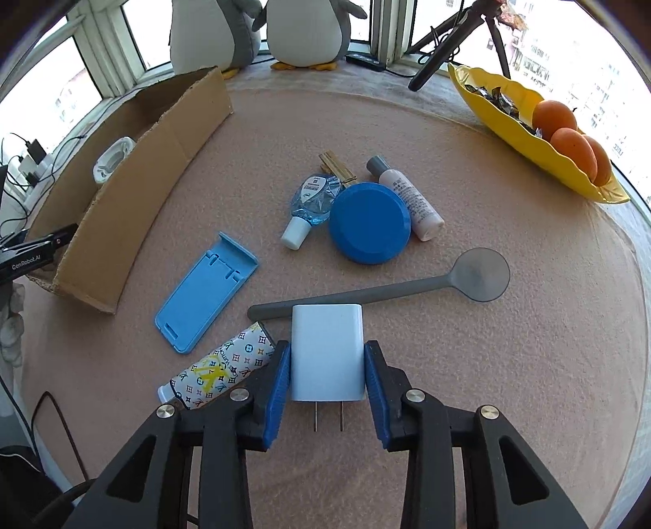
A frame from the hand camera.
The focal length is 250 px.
The photo places pixel [408, 366] at a depth of thirteen centimetres.
Relative to the camera, pixel [366, 178] sits at a depth of eighteen centimetres.
The depth of pixel [458, 231] is sixteen centimetres.
The camera's distance to pixel [323, 165] is greater than its distance to pixel [159, 385] by six centimetres.
The vector from pixel [215, 147] to pixel [285, 215] has a length of twelve centimetres.
Pixel [285, 215] has a depth from the camera of seventeen centimetres.
